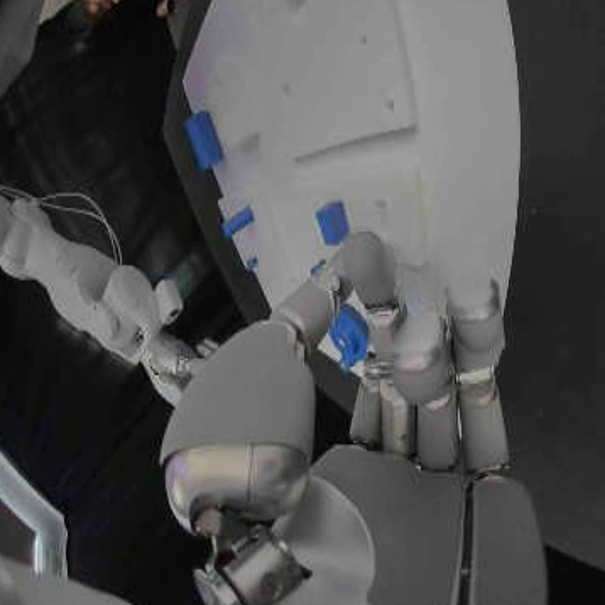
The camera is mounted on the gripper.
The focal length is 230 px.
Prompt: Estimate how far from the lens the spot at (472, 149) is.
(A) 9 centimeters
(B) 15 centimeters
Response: A

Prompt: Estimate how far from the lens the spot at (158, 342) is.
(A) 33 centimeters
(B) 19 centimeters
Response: A

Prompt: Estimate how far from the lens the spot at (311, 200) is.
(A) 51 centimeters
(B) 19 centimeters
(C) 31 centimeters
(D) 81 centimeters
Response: B

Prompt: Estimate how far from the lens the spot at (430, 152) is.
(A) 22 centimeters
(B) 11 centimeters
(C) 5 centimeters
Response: B

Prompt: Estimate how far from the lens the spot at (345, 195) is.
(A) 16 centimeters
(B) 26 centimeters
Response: A

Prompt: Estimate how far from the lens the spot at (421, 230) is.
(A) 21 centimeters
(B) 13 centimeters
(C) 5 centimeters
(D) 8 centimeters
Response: B

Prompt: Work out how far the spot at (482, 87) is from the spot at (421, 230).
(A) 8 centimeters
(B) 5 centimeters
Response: A

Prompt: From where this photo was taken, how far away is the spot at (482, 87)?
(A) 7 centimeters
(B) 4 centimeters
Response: A

